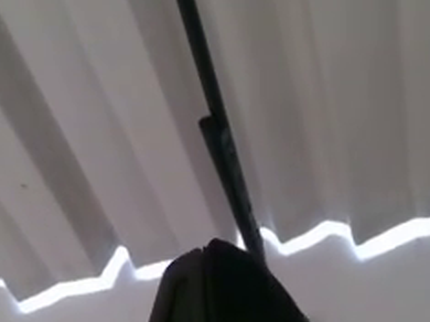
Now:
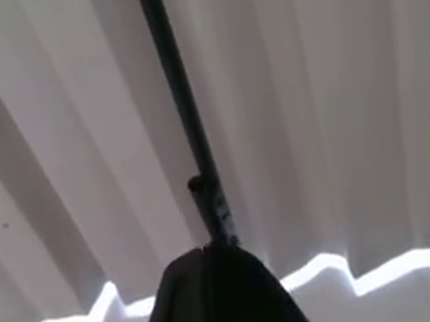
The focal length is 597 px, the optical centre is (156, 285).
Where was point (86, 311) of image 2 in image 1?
[98, 274]
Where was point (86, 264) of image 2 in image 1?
[100, 228]
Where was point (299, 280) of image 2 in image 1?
[303, 244]
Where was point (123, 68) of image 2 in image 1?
[141, 32]
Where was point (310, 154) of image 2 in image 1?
[316, 120]
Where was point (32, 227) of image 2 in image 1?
[49, 190]
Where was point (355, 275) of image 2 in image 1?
[358, 242]
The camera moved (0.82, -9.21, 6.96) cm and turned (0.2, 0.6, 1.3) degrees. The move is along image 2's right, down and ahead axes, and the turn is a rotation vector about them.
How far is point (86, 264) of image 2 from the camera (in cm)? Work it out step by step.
Match in image 1: (100, 228)
Lens distortion: small
With the camera's turn undone = (100, 228) rotated by (-0.2, -0.6, -1.3) degrees = (92, 231)
Shift in y = 231 - 264 = -33 px
Pixels from centre = 231 - 285 = -54 px
Depth = (focal length * move down - pixels from centre * move ahead) / shift = (597 * (-9.21) - (-54) * 6.96) / (-33) = (-5498.37 - (-375.84)) / (-33) = -5122.53 / (-33) = 155.2 cm
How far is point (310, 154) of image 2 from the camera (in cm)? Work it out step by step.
Match in image 1: (316, 120)
Lens distortion: small
With the camera's turn undone = (316, 120) rotated by (-0.2, -0.6, -1.3) degrees = (305, 119)
Shift in y = 119 - 154 = -35 px
Pixels from centre = 119 - 285 = -166 px
Depth = (focal length * move down - pixels from centre * move ahead) / shift = (597 * (-9.21) - (-166) * 6.96) / (-35) = (-5498.37 - (-1155.36)) / (-35) = -4343.01 / (-35) = 124.1 cm
